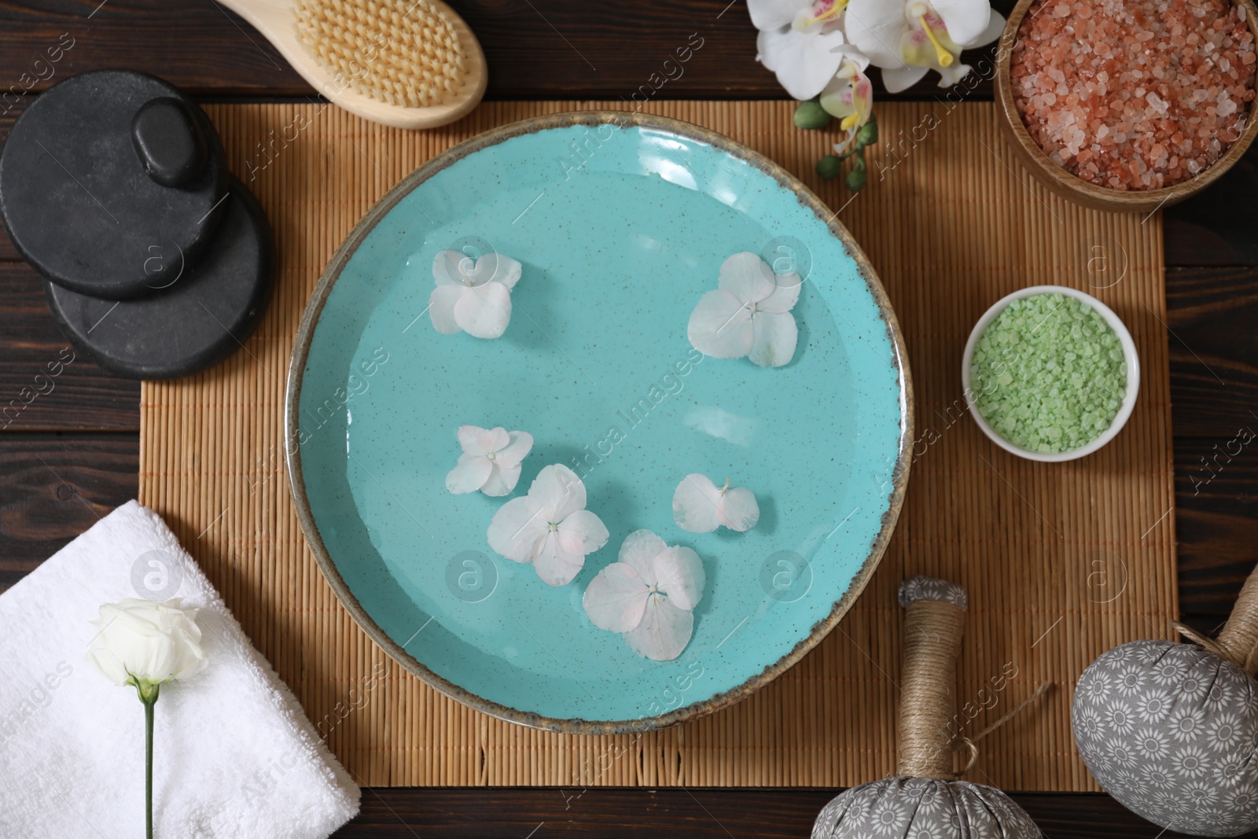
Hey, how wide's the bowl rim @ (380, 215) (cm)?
25.4

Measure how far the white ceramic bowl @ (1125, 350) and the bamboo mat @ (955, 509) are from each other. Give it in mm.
100

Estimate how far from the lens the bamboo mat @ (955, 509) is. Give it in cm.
49.7

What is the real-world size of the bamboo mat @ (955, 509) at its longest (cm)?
46.6

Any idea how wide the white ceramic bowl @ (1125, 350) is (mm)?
75

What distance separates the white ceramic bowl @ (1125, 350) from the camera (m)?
0.466

